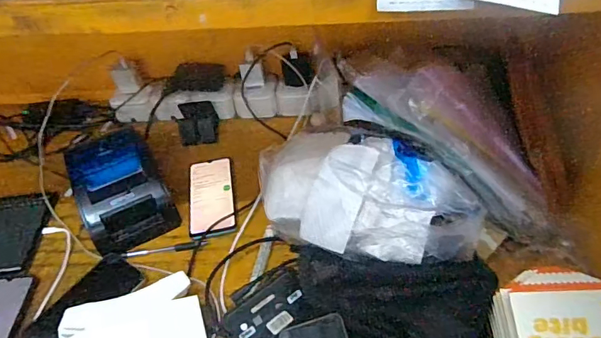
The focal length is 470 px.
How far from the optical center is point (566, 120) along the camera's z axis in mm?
609

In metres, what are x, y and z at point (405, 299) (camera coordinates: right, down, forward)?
(0.128, 0.159, 0.573)

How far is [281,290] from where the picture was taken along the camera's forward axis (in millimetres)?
590

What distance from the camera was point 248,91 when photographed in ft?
2.92

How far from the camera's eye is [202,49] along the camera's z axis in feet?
3.03

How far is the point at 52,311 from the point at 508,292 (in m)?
0.58

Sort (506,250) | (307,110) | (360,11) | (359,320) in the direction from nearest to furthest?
1. (360,11)
2. (359,320)
3. (506,250)
4. (307,110)

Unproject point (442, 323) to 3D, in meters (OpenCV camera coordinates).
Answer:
(0.169, 0.183, 0.558)

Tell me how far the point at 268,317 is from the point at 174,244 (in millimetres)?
213

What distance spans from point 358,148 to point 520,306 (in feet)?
0.81

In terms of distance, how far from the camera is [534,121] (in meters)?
0.65

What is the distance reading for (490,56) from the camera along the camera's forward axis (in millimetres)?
699

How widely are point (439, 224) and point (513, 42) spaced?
313mm

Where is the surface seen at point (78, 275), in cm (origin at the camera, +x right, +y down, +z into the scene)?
(-32.3, 15.5, 68.7)

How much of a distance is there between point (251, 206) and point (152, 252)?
0.16 meters

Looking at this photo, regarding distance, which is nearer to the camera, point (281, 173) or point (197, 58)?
point (281, 173)

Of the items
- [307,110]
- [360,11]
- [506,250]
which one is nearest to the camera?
[360,11]

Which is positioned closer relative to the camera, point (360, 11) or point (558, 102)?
point (360, 11)

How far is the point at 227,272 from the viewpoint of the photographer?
2.213 feet

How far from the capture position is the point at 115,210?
691 mm

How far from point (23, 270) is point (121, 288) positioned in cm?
17.0

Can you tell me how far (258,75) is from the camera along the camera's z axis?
0.89 m

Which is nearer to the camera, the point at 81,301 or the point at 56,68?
the point at 81,301
